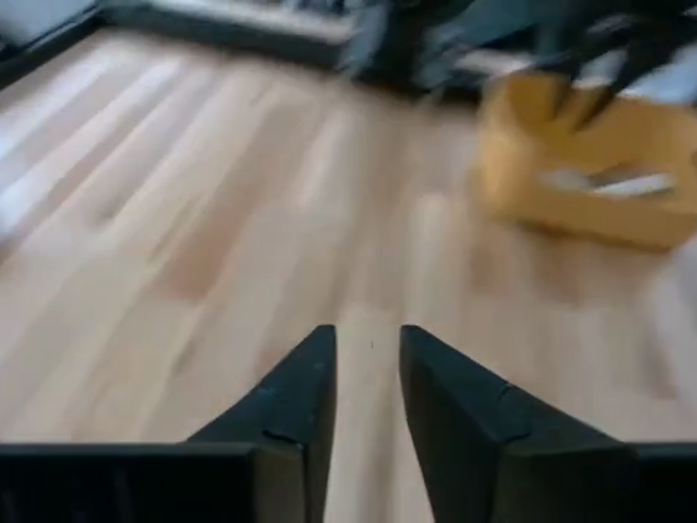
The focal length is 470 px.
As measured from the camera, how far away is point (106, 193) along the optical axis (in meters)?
0.36

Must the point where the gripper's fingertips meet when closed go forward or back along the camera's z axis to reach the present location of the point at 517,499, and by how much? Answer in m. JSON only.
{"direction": "back", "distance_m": 0.054}

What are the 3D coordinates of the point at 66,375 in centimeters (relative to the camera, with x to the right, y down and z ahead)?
(-15.4, 6.2, 24.8)

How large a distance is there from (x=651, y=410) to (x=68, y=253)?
391 millimetres

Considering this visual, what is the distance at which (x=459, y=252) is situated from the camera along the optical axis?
37.7cm

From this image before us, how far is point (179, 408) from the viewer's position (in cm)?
24.6

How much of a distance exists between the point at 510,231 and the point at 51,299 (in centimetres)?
34.8

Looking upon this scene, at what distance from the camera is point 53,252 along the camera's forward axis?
30.7 cm

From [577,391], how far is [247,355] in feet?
0.68

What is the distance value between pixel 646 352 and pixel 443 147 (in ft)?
0.87

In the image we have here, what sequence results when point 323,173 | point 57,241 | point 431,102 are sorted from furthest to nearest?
point 431,102 → point 323,173 → point 57,241

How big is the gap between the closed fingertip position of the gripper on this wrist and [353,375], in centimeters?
17.7

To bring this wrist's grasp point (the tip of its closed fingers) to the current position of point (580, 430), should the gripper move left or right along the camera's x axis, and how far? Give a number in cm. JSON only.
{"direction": "right", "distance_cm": 2.5}

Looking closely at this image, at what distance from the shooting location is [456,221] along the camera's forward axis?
405 mm

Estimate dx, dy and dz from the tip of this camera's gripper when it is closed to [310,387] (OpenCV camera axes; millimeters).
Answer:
(-12, -1, -38)

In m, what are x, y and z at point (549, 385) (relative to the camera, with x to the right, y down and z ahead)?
(0.126, 0.078, 0.298)

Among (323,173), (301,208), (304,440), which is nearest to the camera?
(304,440)

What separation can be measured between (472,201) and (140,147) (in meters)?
0.30

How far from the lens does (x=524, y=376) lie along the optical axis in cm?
30.0

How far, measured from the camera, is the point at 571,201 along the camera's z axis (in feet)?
1.26

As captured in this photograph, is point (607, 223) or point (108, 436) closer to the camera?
point (108, 436)

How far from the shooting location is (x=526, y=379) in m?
0.30

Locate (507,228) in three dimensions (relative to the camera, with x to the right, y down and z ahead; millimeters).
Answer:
(136, -28, 409)

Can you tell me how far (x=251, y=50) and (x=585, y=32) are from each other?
1.239 ft

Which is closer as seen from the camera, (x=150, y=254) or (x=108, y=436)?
(x=108, y=436)

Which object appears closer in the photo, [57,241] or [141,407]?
[141,407]

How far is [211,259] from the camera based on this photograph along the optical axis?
32.7cm
